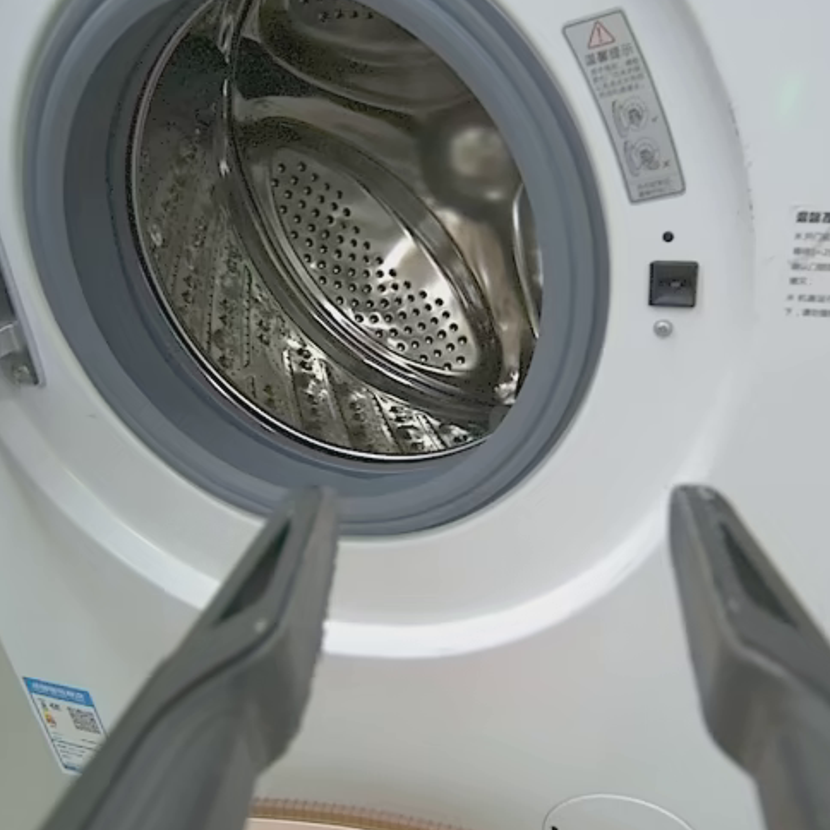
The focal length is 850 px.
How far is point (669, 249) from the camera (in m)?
0.394
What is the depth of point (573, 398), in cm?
44.7
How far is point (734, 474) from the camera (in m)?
0.417
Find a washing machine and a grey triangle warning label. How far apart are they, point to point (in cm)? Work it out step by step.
Washing machine: at (223, 182), depth ≈ 83.8 cm
Grey triangle warning label: at (604, 45), depth ≈ 35.9 cm
Difference in the image plane ≈ 32.6 cm
Depth difference = 83.8 − 35.9 = 47.9 cm
Total distance = √(difference in the image plane² + depth difference²) = √(32.6² + 47.9²) = 57.9 cm
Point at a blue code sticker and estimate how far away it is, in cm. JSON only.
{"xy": [62, 705], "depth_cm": 69.5}
